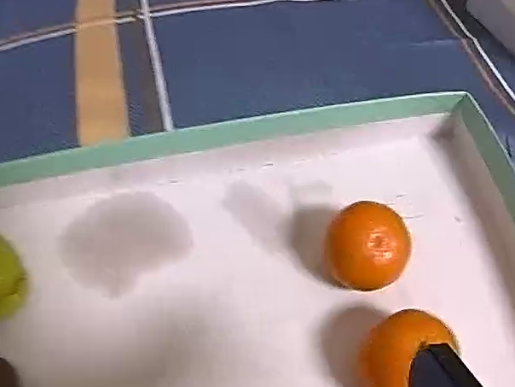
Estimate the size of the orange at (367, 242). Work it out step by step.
Physical size: about 3.5 cm
Opposite edges: (367, 201), (367, 290)
Size in the image = 290 - 201 = 89 px
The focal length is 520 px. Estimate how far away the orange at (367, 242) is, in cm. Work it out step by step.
Distance from the camera = focal length * physical size / size in the image = 520 * 3.5 / 89 = 20.4 cm
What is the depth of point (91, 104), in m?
0.274
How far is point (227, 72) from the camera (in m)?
0.282
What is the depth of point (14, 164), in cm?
23.0
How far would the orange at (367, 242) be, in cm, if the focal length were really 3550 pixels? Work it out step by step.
Distance from the camera = focal length * physical size / size in the image = 3550 * 3.5 / 89 = 139.6 cm
